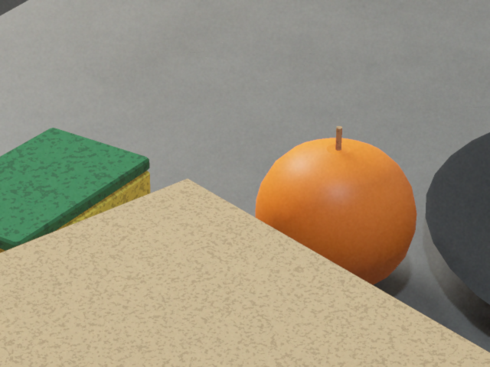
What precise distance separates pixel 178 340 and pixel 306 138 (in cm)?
25.7

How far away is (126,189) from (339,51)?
259mm

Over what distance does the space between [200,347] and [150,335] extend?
19mm

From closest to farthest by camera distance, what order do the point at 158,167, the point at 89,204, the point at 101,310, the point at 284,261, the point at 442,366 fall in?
the point at 442,366 < the point at 101,310 < the point at 284,261 < the point at 89,204 < the point at 158,167

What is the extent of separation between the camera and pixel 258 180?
635 millimetres

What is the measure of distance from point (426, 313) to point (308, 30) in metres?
0.320

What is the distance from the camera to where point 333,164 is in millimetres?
517

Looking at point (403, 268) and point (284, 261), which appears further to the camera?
point (403, 268)

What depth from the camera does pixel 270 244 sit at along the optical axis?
496mm

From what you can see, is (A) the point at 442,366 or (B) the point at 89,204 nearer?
(A) the point at 442,366

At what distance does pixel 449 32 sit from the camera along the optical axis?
0.811 m

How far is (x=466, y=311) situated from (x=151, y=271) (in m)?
0.142

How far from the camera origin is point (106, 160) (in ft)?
1.880

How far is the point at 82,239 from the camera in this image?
1.635 ft

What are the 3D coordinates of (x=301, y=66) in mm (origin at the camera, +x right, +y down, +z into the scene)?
(34, -71, 763)

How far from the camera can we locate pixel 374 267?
0.519 metres

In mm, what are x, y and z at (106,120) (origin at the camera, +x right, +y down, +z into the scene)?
(-77, -35, 695)

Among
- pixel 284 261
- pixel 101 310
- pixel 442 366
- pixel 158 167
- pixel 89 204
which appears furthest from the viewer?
pixel 158 167

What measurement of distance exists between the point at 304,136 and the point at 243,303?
0.233 m

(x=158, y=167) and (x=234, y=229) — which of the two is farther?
(x=158, y=167)

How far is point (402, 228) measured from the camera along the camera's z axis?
20.46 inches

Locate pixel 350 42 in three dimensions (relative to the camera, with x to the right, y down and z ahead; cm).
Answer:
(6.6, -8.9, 79.6)

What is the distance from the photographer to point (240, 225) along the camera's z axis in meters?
0.509
